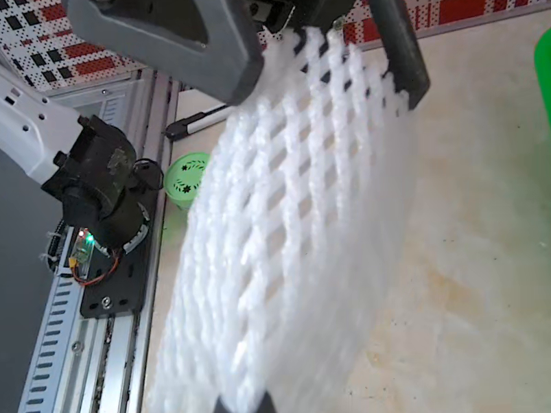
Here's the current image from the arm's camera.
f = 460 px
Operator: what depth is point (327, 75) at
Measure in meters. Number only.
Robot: 0.120
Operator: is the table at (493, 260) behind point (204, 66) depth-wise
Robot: yes
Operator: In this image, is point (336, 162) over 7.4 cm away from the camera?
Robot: yes
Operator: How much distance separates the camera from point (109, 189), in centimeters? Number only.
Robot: 44.5
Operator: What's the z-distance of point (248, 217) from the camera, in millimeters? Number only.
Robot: 102
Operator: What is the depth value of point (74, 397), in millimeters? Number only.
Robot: 451
